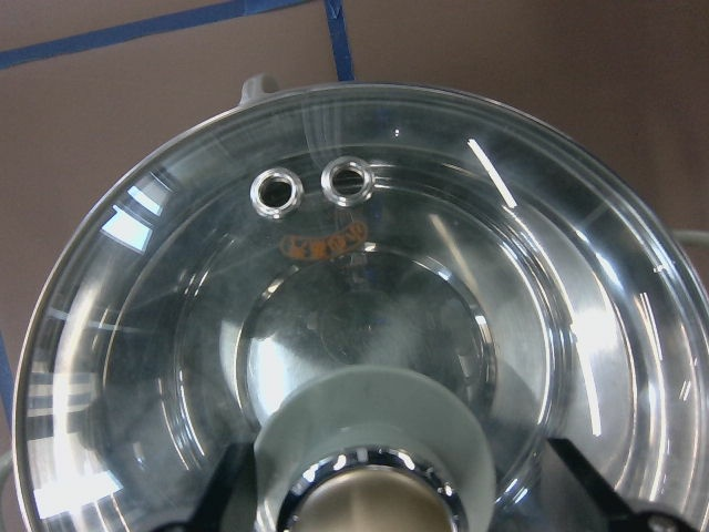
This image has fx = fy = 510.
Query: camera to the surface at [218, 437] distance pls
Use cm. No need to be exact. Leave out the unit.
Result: 25
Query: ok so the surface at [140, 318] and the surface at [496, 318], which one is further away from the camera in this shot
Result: surface at [496, 318]
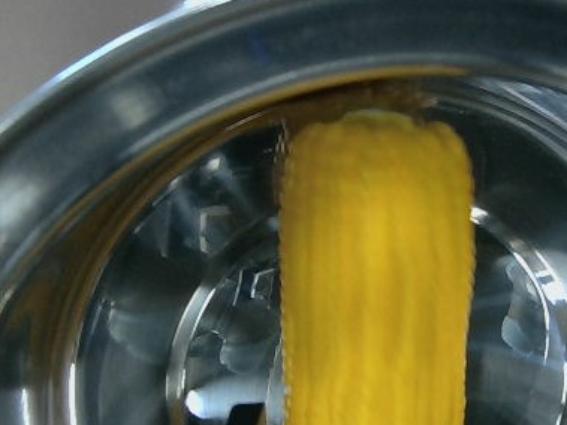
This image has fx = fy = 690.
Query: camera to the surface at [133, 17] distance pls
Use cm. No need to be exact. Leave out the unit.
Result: 24
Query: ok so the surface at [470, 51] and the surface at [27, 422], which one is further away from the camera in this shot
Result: surface at [27, 422]
